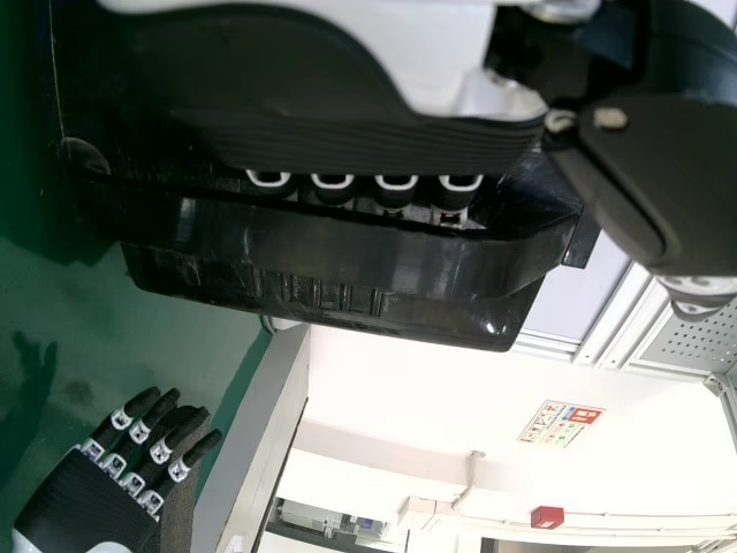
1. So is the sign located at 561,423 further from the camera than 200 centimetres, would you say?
No.
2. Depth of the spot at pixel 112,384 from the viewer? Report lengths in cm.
31.9 centimetres or so.
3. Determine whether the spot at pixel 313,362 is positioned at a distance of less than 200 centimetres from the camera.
Yes.
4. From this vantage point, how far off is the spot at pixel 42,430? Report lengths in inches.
Somewhere near 9.4 inches.
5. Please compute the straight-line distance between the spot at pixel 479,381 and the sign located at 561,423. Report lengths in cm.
approx 25.1 centimetres
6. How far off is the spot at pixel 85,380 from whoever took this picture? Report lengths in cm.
Somewhere near 28.4 centimetres.
